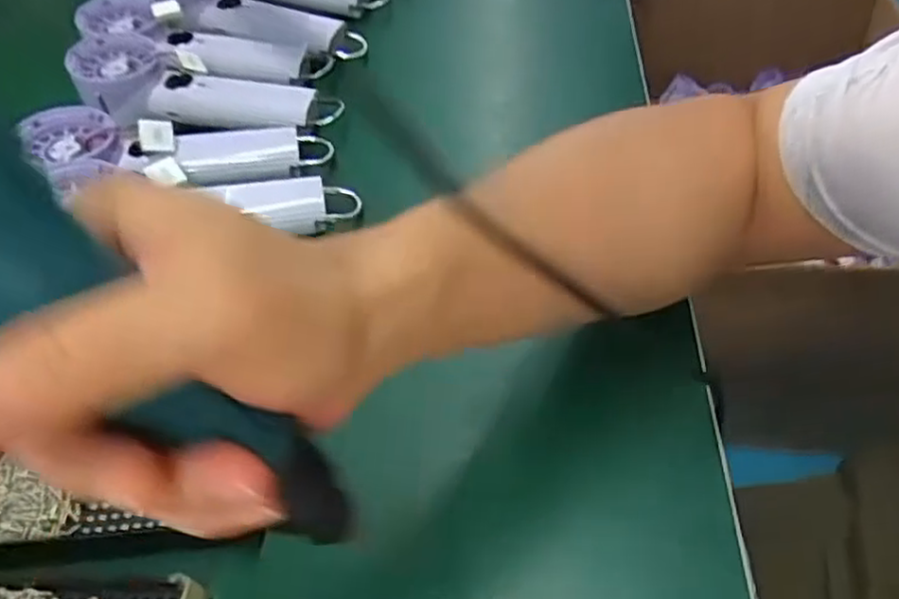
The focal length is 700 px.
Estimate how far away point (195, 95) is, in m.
0.515
